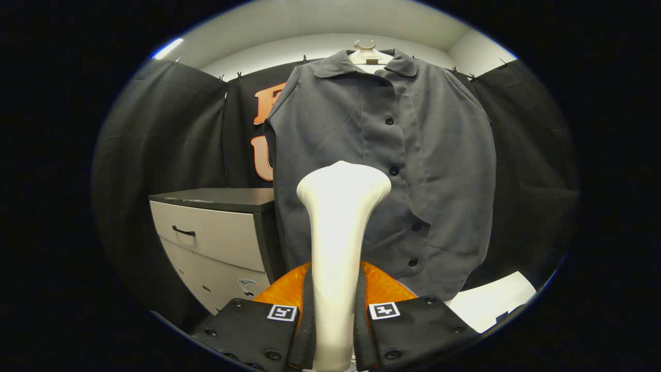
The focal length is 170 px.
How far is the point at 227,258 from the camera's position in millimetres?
320

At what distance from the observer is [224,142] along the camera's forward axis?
999 mm

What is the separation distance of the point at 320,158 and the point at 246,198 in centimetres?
20.8

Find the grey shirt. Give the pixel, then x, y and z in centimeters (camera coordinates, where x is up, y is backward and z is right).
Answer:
(382,165), at (5.2, -27.2, 8.0)

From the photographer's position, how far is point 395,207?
0.858 feet

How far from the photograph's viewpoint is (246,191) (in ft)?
1.56

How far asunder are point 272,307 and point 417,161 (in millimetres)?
290

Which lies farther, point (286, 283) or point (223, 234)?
point (223, 234)

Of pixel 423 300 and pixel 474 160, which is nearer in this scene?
pixel 423 300

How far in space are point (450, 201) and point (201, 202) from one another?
1.721ft

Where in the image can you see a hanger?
(367,52)

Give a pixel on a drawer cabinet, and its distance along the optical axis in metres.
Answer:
(217,238), 0.310 metres

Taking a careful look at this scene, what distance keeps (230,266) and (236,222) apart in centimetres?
16.0

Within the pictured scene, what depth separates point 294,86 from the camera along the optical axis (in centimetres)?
29.8

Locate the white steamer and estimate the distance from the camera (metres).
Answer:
(337,232), 0.126 metres

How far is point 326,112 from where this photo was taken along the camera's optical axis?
286 millimetres

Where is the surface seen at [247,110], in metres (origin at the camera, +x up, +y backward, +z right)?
(0.663, -0.946, -0.615)

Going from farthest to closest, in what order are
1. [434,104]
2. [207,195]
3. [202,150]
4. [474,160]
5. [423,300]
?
1. [202,150]
2. [207,195]
3. [434,104]
4. [474,160]
5. [423,300]

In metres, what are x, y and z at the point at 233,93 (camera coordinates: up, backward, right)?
(0.912, -0.936, -0.808)

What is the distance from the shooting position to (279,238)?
0.34 meters

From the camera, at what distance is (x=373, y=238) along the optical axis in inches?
10.67
